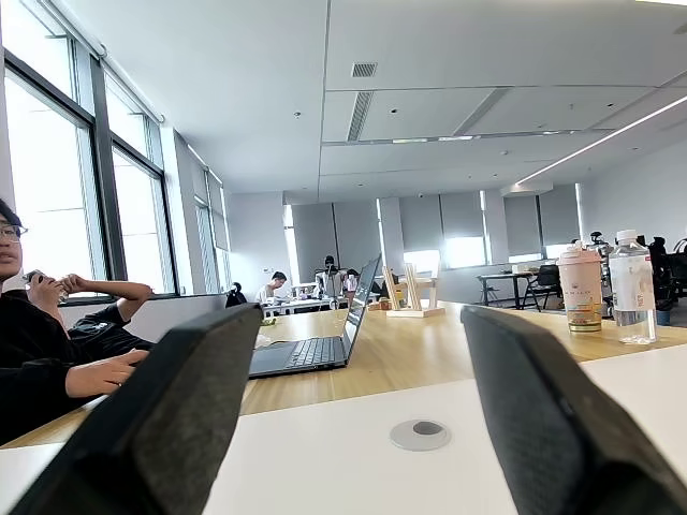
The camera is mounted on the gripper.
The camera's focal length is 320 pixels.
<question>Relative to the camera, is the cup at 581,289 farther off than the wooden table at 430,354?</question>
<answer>yes</answer>
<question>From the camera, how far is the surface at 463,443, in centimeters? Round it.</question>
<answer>The depth at the surface at 463,443 is 26 cm.</answer>
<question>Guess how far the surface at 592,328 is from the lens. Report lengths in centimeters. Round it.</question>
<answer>Measured from the camera, the surface at 592,328 is 63 cm away.</answer>
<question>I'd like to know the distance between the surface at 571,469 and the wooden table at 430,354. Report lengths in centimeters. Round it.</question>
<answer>The real-world distance between the surface at 571,469 and the wooden table at 430,354 is approximately 52 cm.</answer>
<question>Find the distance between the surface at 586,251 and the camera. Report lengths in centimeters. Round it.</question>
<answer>By my estimate, the surface at 586,251 is 63 cm from the camera.</answer>
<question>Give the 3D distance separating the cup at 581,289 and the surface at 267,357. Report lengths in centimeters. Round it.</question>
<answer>The vector from the cup at 581,289 to the surface at 267,357 has a length of 65 cm.</answer>
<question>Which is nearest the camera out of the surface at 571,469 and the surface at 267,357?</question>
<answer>In the comparison between the surface at 571,469 and the surface at 267,357, the closer to the camera is the surface at 571,469.</answer>
